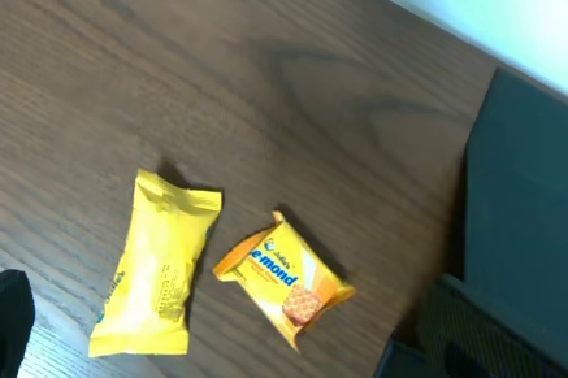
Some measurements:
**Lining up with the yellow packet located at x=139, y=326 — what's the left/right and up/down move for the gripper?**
5 centimetres left; 15 centimetres down.

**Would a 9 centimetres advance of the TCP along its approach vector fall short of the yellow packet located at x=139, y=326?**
Yes.

